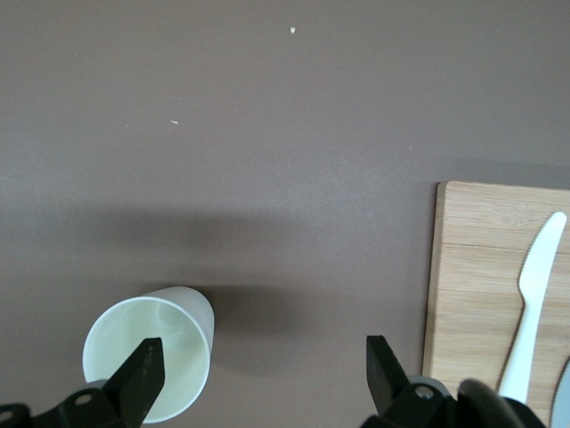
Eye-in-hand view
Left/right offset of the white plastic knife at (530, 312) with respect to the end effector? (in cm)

21.3 cm to the right

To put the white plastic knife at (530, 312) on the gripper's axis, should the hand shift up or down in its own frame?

down

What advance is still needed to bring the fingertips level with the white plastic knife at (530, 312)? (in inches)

4.4 in

